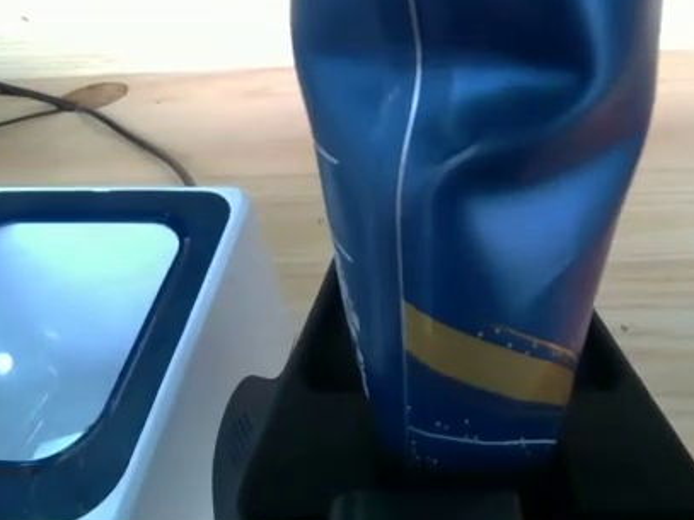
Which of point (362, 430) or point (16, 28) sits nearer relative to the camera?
point (362, 430)

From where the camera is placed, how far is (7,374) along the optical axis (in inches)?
5.24

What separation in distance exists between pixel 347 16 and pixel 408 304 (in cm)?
2.8

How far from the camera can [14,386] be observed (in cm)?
13.0

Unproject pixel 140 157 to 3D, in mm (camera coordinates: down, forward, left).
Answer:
(-61, 344, 123)

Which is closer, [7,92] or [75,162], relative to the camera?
[75,162]

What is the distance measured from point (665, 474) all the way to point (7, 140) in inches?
16.51

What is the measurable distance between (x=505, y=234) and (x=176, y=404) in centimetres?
9.3

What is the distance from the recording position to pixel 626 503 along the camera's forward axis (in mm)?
61

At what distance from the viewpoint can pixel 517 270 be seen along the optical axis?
0.175 feet

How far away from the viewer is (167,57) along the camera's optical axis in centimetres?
41.5

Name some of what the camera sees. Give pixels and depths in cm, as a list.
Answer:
- pouch (480, 196): 4.9 cm

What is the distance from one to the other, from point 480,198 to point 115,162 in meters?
0.33

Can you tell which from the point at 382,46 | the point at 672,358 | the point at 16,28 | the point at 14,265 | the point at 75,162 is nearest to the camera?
the point at 382,46

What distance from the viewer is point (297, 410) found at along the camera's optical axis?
0.08 meters

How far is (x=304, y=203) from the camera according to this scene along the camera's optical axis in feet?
0.94

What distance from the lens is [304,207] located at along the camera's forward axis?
286 mm

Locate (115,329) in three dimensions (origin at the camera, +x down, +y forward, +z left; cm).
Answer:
(1.6, 13.7, 5.4)
